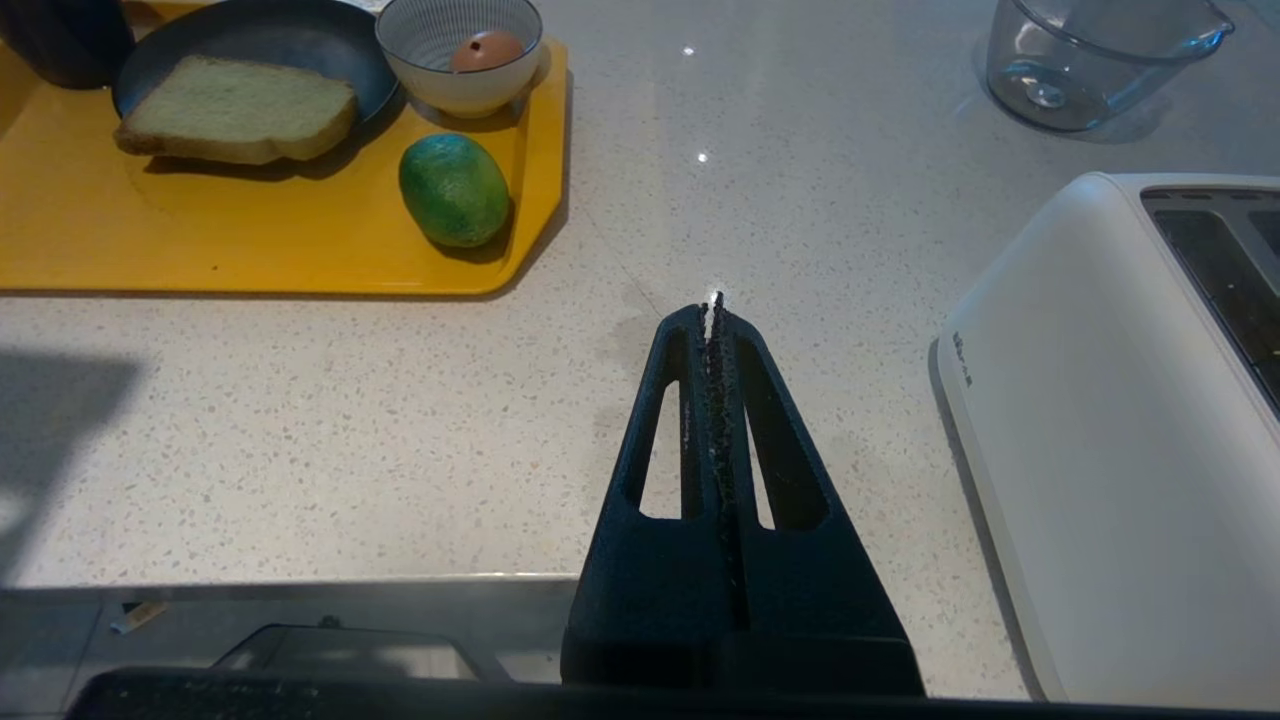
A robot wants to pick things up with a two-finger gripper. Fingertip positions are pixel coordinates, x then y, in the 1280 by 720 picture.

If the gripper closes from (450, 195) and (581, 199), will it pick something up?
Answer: No

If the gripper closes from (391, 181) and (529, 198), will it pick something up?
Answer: Yes

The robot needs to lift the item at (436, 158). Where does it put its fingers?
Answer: [[388, 213], [523, 190]]

